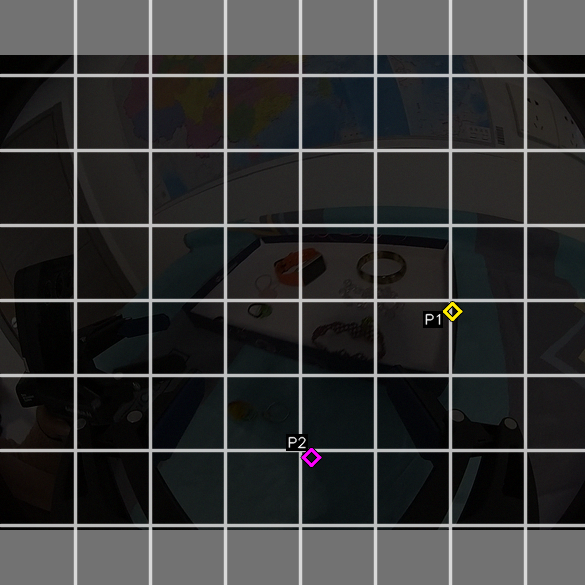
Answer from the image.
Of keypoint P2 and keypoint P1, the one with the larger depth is keypoint P1.
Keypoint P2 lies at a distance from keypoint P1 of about 161 mm.
